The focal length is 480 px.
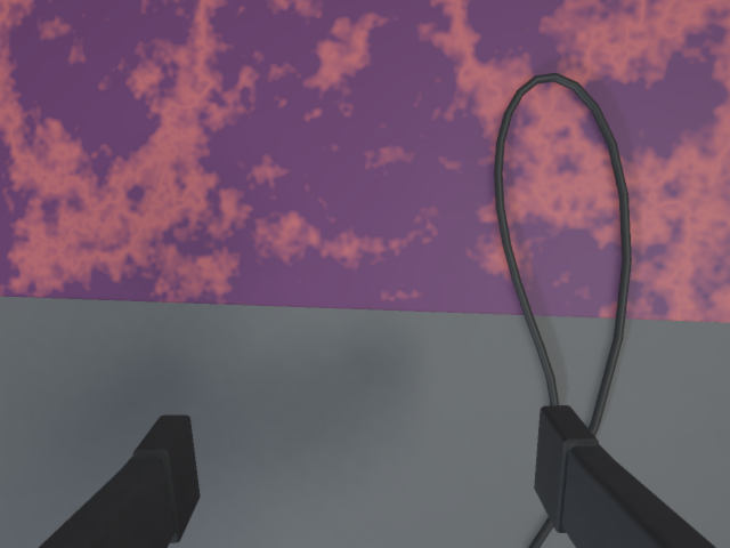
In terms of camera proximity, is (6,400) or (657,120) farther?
(6,400)

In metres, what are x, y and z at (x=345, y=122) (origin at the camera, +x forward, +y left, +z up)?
(0.227, 0.009, 0.071)

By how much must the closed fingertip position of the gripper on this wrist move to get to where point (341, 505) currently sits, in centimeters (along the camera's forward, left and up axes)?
(11.1, 1.2, -6.6)

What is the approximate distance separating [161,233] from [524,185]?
176mm

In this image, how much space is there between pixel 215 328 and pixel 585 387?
17.5cm

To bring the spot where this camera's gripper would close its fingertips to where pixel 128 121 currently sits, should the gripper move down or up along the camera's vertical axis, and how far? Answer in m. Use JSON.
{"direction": "up", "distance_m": 0.120}

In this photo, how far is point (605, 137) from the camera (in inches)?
8.23

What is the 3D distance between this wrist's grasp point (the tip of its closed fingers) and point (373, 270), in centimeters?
11.7

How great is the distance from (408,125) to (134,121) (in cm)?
13.7

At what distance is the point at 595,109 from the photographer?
0.209 meters

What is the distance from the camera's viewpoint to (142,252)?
24.2 centimetres

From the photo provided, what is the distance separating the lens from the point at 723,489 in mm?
207

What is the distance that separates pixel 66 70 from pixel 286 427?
0.212 metres

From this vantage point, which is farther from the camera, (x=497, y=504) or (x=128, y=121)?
(x=128, y=121)

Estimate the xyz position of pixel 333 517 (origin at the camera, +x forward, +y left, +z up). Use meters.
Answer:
(0.231, 0.015, -0.116)

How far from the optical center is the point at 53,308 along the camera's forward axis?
249 millimetres

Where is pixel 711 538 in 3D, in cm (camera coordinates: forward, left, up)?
(20.8, -14.9, -11.4)

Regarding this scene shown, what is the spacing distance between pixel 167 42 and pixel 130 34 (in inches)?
0.79

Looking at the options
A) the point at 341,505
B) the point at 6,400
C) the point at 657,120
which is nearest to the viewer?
the point at 657,120

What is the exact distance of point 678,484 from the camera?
210 millimetres

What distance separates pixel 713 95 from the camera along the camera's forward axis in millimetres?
206

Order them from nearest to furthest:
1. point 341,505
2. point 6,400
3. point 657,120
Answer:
point 657,120 < point 341,505 < point 6,400

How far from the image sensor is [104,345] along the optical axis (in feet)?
0.806

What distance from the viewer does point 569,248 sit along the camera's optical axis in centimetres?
21.5

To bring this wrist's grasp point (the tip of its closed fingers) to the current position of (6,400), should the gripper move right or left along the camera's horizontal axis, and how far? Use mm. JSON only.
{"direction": "left", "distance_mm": 189}

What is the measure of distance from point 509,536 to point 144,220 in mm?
229

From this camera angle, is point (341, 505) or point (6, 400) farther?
point (6, 400)
